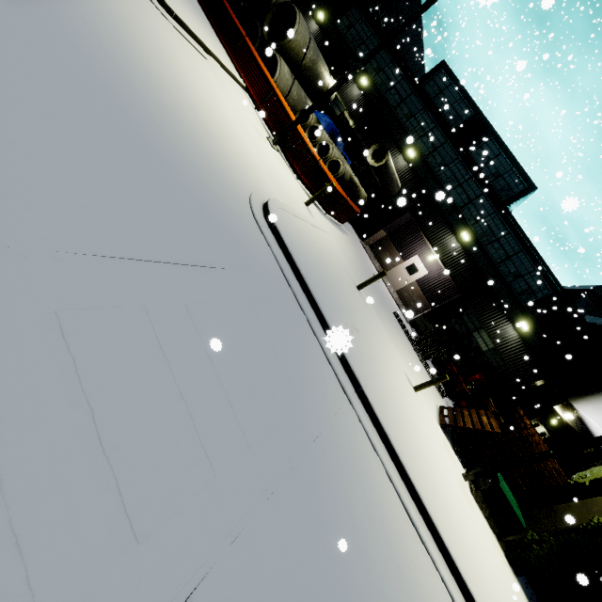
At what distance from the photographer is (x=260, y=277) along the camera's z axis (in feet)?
18.9

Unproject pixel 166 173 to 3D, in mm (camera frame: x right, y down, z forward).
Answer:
(-2181, -2059, 4863)

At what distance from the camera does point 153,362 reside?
9.71 feet

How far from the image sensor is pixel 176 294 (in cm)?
367

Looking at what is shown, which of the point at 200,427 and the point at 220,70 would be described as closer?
the point at 200,427

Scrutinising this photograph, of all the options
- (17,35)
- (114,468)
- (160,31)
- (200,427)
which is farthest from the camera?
(160,31)

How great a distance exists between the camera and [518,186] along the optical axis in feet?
63.1

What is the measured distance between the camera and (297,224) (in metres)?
8.87

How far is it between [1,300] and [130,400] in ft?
3.89

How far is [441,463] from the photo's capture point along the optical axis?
8617mm

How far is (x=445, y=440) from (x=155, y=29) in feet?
49.9

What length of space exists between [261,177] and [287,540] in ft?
28.9

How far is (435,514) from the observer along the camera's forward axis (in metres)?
6.21

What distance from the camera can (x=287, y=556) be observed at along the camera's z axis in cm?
311

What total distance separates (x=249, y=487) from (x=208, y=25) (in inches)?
696

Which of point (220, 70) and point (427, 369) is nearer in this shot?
point (220, 70)

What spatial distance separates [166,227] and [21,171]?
1.57 m

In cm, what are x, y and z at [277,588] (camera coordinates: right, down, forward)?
(-22, 271, 284)

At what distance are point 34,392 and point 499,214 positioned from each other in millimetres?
20645

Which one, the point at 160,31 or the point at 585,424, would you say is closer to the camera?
the point at 160,31

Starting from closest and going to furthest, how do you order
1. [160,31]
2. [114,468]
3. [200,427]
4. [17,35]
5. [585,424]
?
[114,468], [200,427], [17,35], [160,31], [585,424]

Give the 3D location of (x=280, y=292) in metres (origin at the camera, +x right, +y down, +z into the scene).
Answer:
(-0.42, -0.18, 6.20)

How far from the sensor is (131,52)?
240 inches
